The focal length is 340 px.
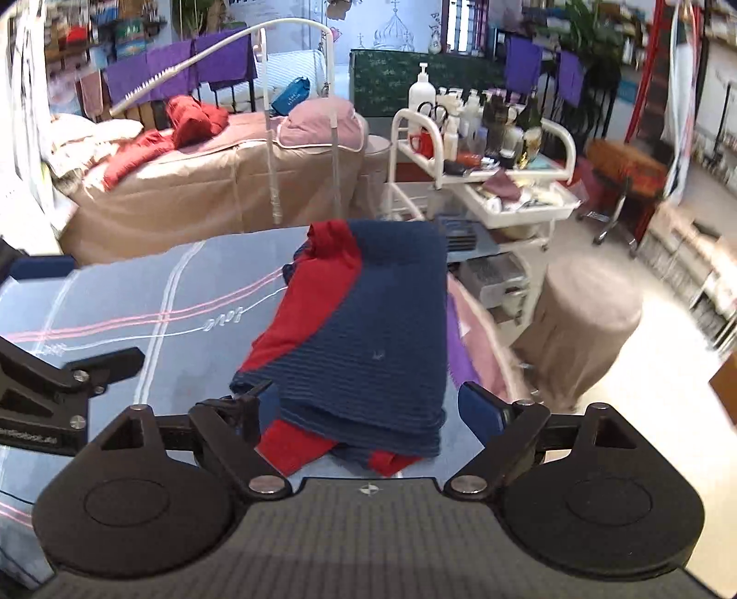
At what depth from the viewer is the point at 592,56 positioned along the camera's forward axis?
1723 mm

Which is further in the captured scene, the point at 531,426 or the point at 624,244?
the point at 624,244

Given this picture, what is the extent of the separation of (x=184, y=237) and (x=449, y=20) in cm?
335.8

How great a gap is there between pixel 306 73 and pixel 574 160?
2.413 m

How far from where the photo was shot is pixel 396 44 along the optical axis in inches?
109.02

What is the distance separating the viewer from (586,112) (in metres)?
1.988

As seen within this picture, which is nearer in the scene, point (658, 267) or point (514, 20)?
point (658, 267)

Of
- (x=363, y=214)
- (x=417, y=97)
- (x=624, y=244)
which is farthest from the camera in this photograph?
(x=624, y=244)

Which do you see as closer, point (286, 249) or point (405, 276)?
point (405, 276)

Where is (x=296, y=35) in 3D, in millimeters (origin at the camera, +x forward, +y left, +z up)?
(2483, 724, 2472)

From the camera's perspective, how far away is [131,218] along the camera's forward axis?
1.101 meters

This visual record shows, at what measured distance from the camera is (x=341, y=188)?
4.271 ft

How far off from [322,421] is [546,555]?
0.295 meters

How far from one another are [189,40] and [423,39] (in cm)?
238.0

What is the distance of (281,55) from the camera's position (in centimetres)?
229.7

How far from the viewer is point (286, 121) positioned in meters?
1.219

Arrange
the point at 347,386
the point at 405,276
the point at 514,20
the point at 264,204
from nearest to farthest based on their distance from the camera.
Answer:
the point at 347,386
the point at 405,276
the point at 264,204
the point at 514,20

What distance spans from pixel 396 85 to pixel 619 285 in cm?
289.5

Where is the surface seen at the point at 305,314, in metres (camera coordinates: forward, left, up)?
(0.380, 0.076, -0.018)

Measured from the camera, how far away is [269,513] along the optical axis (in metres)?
0.048

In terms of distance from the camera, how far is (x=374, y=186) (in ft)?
4.870

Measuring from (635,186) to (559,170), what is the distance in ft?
3.495

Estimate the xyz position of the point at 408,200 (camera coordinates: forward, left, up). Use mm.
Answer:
(1073, -112, 314)
